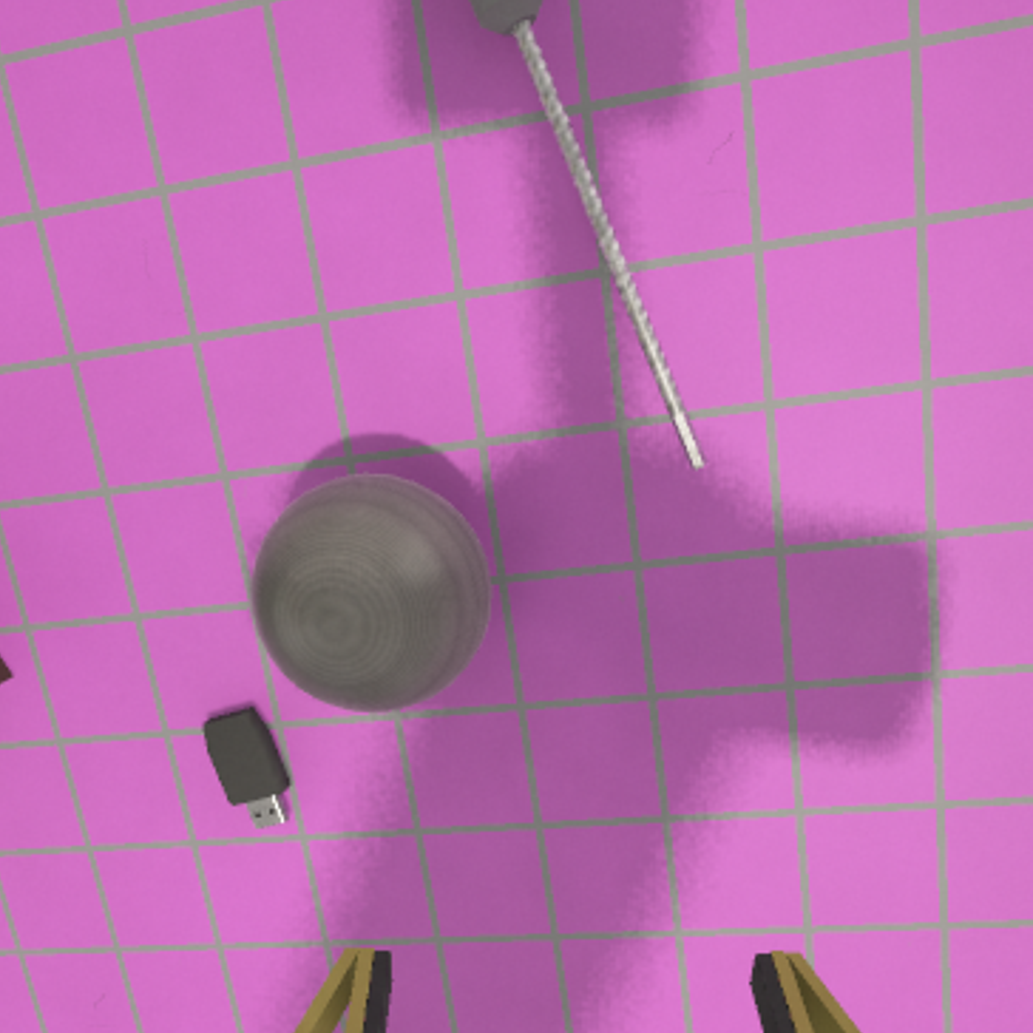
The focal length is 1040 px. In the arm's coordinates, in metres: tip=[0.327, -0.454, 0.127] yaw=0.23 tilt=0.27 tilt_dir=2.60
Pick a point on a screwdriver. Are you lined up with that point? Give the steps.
Screwdriver: pixel (517, 18)
Where the gripper would land: (632, 705)
Offset right in the image ~ -0.025 m
Offset up in the image ~ 0.118 m
Image right, in the arm's axes = (cos(yaw), sin(yaw)) = (cos(0.23), sin(0.23)) = (0.974, 0.228)
Image up, in the arm's axes = (-sin(yaw), cos(yaw)) = (-0.228, 0.974)
Move = offset right * image right + offset up * image up = -0.025 * (0.974, 0.228) + 0.118 * (-0.228, 0.974) = (-0.051, 0.109) m
New position = tip + move = (0.327, -0.454) + (-0.051, 0.109) = (0.276, -0.345) m
Distance to move = sqrt((-0.051)**2 + 0.109**2) = 0.120 m
Lined up (within 0.02 m)? 0.120 >= 0.02, so no
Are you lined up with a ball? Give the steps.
Ball: pixel (370, 594)
Where the gripper would land: (632, 705)
Offset right in the image ~ -0.040 m
Offset up in the image ~ 0.030 m
Image right, in the arm's axes = (cos(yaw), sin(yaw)) = (cos(0.23), sin(0.23)) = (0.974, 0.228)
Image up, in the arm's axes = (-sin(yaw), cos(yaw)) = (-0.228, 0.974)
Move = offset right * image right + offset up * image up = -0.040 * (0.974, 0.228) + 0.030 * (-0.228, 0.974) = (-0.046, 0.020) m
New position = tip + move = (0.327, -0.454) + (-0.046, 0.020) = (0.281, -0.434) m
Distance to move = sqrt((-0.046)**2 + 0.020**2) = 0.050 m
Lined up (within 0.02 m)? 0.050 >= 0.02, so no
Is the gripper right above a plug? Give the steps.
Plug: pixel (248, 764)
Where the gripper would land: (632, 705)
Offset right in the image ~ -0.080 m
Offset up in the image ~ -0.019 m
Image right, in the arm's axes = (cos(yaw), sin(yaw)) = (cos(0.23), sin(0.23)) = (0.974, 0.228)
Image up, in the arm's axes = (-sin(yaw), cos(yaw)) = (-0.228, 0.974)
Move = offset right * image right + offset up * image up = -0.080 * (0.974, 0.228) + (-0.019) * (-0.228, 0.974) = (-0.074, -0.037) m
New position = tip + move = (0.327, -0.454) + (-0.074, -0.037) = (0.253, -0.491) m
Distance to move = sqrt((-0.074)**2 + (-0.037)**2) = 0.083 m
Lined up (within 0.02 m)? 0.083 >= 0.02, so no
